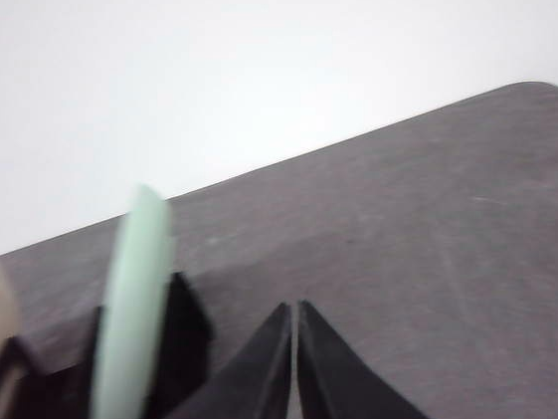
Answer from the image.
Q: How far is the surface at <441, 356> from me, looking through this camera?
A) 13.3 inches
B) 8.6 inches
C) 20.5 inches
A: A) 13.3 inches
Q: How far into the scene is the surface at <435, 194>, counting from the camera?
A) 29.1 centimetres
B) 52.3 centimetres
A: B) 52.3 centimetres
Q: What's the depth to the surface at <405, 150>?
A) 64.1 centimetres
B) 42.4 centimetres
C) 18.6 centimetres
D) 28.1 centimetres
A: A) 64.1 centimetres
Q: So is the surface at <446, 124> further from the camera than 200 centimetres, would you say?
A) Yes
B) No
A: B) No
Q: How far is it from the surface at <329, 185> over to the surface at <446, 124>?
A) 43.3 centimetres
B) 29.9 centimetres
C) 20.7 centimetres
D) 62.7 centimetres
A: C) 20.7 centimetres
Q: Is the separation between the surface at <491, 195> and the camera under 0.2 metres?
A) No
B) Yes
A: A) No
